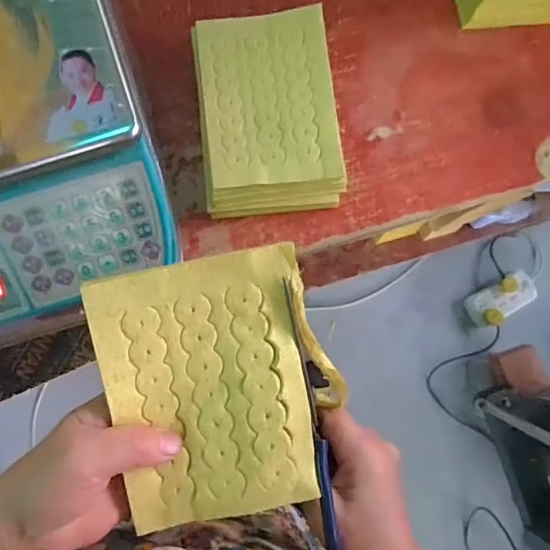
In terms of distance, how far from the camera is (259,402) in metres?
0.27

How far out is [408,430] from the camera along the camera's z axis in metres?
1.24

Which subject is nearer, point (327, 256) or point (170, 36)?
point (170, 36)

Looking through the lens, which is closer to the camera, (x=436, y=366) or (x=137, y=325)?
(x=137, y=325)

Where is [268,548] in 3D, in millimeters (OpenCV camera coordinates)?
(-5, 179, 292)

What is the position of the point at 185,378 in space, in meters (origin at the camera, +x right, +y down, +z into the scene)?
(-0.056, 0.064, 0.267)

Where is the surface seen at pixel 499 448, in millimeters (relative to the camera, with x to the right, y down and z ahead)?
(521, 402, 1061)

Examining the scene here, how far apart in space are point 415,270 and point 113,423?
1132mm

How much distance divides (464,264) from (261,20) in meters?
1.06

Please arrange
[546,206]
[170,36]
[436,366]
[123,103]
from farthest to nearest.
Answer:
[436,366] > [546,206] > [170,36] > [123,103]

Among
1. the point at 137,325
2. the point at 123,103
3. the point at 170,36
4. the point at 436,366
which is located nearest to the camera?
the point at 137,325

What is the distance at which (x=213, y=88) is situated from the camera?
38.1cm

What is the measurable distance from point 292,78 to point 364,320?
966 mm

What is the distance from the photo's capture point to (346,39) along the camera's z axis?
17.06 inches

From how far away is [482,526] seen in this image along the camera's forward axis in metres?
1.20

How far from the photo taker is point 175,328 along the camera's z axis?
26.2 centimetres

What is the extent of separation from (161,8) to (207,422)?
0.40 m

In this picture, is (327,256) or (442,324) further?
(442,324)

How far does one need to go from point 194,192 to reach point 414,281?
990 millimetres

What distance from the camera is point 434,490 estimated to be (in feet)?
3.99

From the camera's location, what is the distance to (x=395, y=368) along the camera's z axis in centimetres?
126.4

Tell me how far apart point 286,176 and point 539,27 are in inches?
12.25

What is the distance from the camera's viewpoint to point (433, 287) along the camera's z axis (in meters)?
1.27
